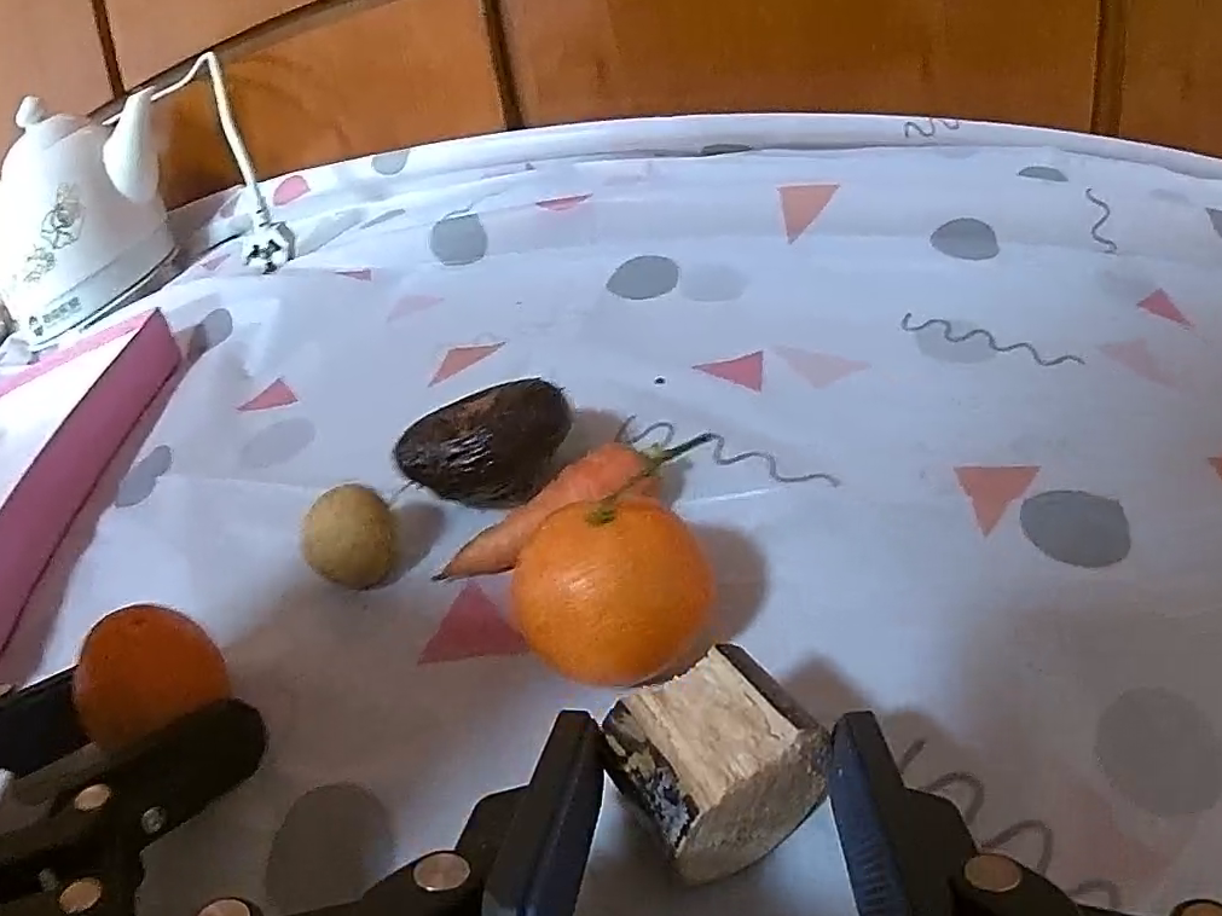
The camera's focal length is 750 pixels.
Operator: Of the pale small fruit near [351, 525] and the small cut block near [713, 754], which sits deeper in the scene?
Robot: The pale small fruit is deeper.
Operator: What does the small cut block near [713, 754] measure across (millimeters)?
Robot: Approximately 29 millimeters.
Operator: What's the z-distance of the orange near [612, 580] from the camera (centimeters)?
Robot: I'd say 13.3 centimeters.
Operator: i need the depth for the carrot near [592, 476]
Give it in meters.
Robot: The carrot near [592, 476] sits about 0.175 meters away.
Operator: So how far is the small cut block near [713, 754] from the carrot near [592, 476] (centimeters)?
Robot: Approximately 8.9 centimeters.
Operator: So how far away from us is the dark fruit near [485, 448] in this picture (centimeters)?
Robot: It's roughly 17.6 centimeters from the lens.
